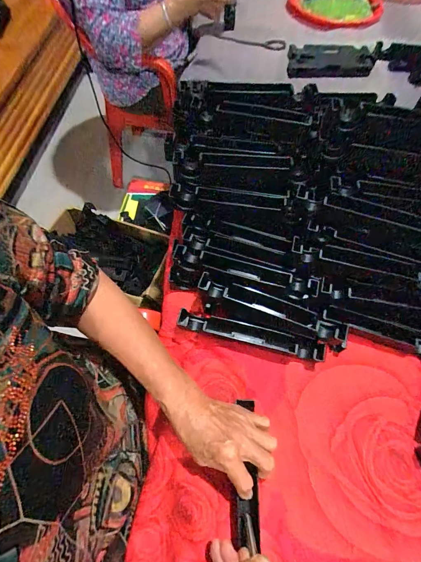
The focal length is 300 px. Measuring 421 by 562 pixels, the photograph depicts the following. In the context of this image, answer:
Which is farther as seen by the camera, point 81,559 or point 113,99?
point 113,99

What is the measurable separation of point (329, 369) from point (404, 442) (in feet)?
0.39

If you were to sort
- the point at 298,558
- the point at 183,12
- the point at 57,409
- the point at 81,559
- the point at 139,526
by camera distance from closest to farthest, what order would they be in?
the point at 57,409
the point at 81,559
the point at 298,558
the point at 139,526
the point at 183,12

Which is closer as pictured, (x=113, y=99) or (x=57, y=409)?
(x=57, y=409)

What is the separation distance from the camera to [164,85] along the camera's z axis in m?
0.88

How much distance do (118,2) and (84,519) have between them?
41.41 inches

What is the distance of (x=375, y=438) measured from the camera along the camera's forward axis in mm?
361

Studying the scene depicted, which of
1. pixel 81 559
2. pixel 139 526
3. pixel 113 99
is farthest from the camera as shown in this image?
pixel 113 99

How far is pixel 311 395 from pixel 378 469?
10.9 centimetres

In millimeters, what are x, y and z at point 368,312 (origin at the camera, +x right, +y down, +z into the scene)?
(215, 45, 406)

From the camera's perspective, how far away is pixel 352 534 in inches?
12.38

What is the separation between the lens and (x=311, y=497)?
33.2cm

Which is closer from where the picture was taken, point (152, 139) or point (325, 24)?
point (325, 24)

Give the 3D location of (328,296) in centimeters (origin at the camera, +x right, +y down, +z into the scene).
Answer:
(15.7, 2.2, 39.8)

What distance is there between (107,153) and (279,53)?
0.74 meters

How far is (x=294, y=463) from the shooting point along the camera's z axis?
34.5cm

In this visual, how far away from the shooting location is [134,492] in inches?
13.29

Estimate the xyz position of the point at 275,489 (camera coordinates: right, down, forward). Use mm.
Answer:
(76, 243, 333)

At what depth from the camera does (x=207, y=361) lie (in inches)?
15.84

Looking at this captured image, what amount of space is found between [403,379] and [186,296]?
1.030 feet

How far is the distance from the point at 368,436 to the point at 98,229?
82.8 cm

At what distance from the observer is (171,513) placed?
331mm

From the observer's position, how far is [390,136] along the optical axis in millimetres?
376
